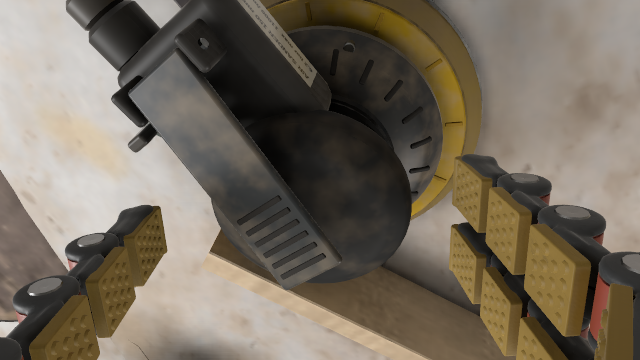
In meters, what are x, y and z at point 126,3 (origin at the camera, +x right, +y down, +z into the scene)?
(-0.069, -0.063, 0.176)

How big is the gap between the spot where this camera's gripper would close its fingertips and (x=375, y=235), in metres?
0.03

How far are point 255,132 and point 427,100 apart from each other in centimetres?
8.2

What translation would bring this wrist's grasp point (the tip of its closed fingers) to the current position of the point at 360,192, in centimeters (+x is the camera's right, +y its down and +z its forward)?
(1.8, -1.4, 0.6)

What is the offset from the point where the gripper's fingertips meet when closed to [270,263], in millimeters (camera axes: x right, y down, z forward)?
(-14, 11, 6)

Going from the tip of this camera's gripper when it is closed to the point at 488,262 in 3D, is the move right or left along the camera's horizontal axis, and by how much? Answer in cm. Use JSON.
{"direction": "right", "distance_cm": 5.8}

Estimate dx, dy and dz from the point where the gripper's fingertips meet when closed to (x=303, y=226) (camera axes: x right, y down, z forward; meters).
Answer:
(-0.002, -0.003, -0.004)

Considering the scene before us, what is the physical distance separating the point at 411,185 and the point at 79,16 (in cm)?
15.2

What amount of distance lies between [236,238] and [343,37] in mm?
94

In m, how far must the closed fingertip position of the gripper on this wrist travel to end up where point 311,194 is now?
0.02

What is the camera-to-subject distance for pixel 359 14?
0.21 m

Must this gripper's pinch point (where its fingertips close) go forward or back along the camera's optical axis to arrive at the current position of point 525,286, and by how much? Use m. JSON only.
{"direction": "back", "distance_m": 0.046}

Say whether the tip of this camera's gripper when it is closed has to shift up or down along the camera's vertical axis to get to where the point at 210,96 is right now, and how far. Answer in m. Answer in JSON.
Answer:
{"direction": "up", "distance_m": 0.045}

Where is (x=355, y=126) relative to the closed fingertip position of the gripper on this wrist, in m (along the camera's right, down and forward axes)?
(0.016, -0.037, 0.004)

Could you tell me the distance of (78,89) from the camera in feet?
0.90

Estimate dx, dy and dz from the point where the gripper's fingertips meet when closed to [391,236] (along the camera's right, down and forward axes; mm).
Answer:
(31, 3, 19)

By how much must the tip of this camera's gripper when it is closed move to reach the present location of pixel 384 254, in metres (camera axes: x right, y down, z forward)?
(0.029, 0.011, 0.025)

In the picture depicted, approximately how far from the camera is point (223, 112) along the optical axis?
15.5 cm

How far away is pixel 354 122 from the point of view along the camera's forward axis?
0.571 ft

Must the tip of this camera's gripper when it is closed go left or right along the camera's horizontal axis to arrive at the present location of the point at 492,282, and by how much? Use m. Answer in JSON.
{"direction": "right", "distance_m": 0.054}
